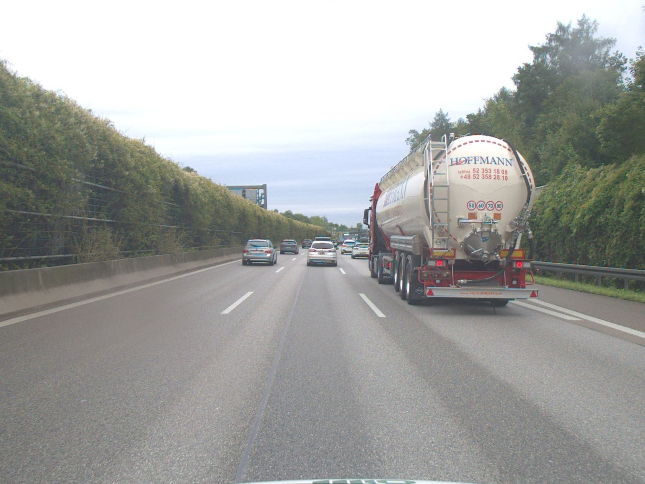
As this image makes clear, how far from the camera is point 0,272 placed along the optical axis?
13.8 meters

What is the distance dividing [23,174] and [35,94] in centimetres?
187

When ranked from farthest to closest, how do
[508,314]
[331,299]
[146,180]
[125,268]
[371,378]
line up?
1. [146,180]
2. [125,268]
3. [331,299]
4. [508,314]
5. [371,378]

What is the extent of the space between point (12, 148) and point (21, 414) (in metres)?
9.23

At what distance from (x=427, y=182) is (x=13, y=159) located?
8.83 m

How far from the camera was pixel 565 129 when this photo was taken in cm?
3555

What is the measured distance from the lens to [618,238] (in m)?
23.6

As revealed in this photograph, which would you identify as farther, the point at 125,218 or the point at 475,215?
the point at 125,218

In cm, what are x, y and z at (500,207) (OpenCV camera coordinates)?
(351, -65, 1279)

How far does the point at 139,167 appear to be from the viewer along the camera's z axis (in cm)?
2316

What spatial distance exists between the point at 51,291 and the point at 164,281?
28.2ft

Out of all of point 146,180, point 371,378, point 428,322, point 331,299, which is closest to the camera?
point 371,378

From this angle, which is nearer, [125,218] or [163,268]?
[125,218]

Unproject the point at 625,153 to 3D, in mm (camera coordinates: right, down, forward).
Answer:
(11792, -3260, 25134)

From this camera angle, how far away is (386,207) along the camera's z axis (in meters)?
21.9

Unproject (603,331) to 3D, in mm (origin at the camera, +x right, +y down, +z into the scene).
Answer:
(4877, 1485, 11247)

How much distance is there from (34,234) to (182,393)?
10.2m

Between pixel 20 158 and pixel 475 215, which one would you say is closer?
pixel 475 215

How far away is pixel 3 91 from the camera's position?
45.1ft

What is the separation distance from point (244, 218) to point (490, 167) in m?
44.1

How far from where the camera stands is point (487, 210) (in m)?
12.8

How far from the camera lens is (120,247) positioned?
21928 mm

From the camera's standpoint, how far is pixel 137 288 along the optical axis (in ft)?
66.1
